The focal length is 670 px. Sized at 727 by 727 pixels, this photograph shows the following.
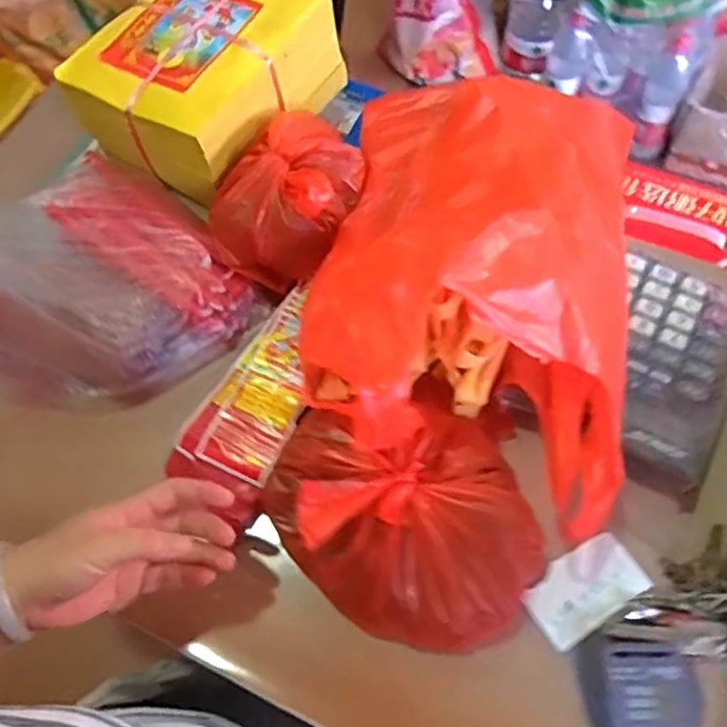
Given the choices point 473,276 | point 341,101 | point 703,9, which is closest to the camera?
point 473,276

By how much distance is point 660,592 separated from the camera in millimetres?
503

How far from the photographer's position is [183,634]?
516mm

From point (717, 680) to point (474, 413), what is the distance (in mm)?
252

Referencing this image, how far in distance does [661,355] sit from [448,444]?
0.206 meters

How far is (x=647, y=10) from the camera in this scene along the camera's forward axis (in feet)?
4.749

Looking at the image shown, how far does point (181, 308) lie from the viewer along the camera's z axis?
560mm

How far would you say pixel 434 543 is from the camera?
459 millimetres

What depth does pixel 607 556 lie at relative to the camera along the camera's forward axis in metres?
0.510

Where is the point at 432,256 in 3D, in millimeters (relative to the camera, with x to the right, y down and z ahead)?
(45, -70, 442)

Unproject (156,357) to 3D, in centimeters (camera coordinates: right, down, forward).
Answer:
(-17.5, -0.5, 56.1)

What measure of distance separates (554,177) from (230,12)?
1.112ft

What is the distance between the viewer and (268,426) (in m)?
0.543

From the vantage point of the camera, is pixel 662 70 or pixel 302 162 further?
pixel 662 70

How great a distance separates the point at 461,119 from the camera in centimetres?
61.6

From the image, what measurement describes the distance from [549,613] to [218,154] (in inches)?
18.59

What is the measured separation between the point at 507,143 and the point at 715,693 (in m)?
0.450

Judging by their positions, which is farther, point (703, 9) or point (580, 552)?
point (703, 9)

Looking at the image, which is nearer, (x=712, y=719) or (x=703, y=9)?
(x=712, y=719)

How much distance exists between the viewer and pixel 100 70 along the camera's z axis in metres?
0.609

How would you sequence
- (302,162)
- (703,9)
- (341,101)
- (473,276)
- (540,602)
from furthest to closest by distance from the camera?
(703,9)
(341,101)
(302,162)
(540,602)
(473,276)

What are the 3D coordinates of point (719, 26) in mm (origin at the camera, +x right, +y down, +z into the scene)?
(814, -770, 1550)

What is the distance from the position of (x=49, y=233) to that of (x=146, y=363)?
162mm
